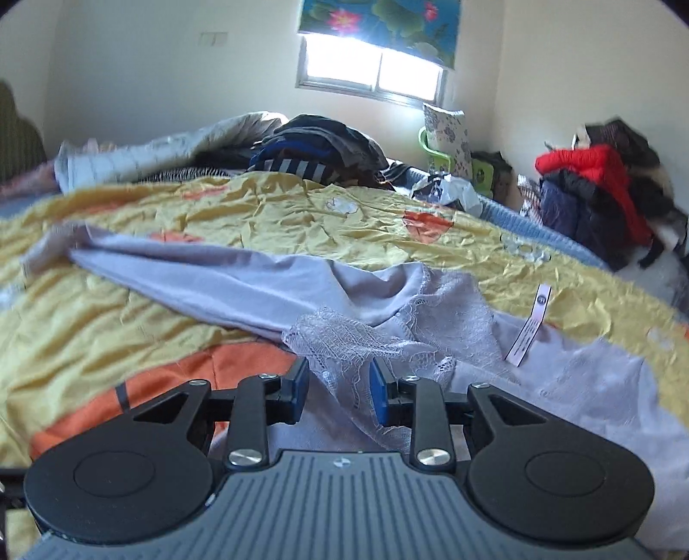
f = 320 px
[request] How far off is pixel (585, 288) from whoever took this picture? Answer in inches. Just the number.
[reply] 15.4
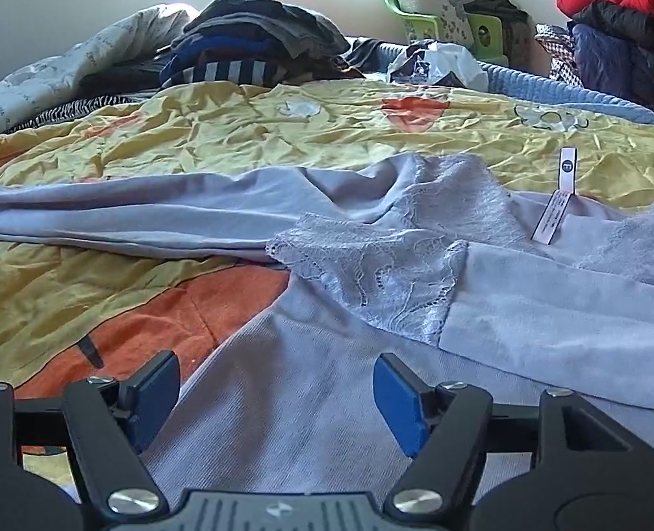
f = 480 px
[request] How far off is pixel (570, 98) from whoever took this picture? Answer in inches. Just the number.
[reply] 26.9
